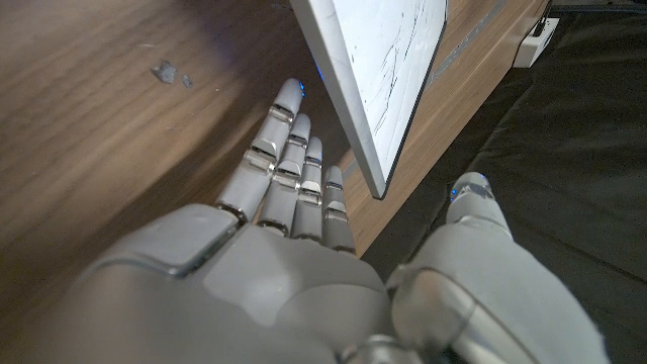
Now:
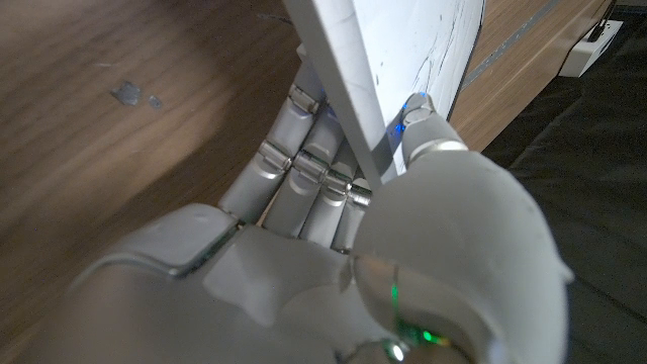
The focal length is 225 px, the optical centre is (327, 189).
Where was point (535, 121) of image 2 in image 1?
[498, 107]
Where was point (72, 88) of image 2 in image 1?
[121, 66]
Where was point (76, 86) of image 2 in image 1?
[124, 64]
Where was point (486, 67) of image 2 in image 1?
[454, 58]
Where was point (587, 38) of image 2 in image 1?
[532, 34]
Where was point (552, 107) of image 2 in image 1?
[511, 94]
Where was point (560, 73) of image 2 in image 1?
[514, 65]
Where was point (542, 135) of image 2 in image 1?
[505, 119]
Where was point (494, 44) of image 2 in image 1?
[459, 37]
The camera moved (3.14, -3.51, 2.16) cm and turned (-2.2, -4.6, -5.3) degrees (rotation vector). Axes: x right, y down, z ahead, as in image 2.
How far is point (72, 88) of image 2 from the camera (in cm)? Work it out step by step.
Match in image 1: (121, 66)
Lens distortion: small, but non-square pixels can throw off triangulation
Depth by eye ≈ 12.2 cm
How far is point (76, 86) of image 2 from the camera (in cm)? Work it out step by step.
Match in image 1: (124, 64)
Lens distortion: small, but non-square pixels can throw off triangulation
Depth by eye ≈ 12.3 cm
